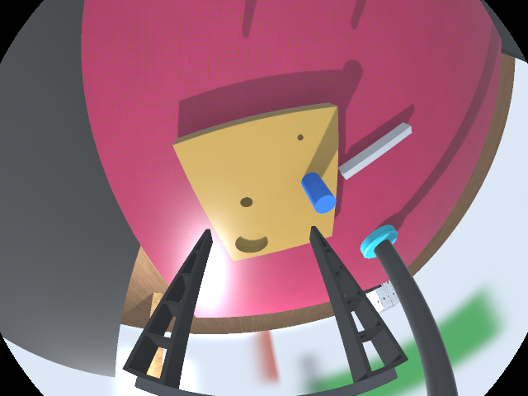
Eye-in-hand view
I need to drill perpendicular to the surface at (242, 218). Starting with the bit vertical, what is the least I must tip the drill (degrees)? About 0 degrees.
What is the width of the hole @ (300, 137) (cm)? About 0.6 centimeters.
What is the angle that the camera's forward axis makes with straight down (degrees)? About 39 degrees.
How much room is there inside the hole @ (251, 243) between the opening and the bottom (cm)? About 1.0 centimeters.
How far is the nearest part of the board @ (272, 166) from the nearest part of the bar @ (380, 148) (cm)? About 1.0 centimeters.
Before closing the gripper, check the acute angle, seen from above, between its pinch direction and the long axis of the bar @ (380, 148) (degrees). About 36 degrees.
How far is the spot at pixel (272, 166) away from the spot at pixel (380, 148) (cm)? About 13.6 centimeters.
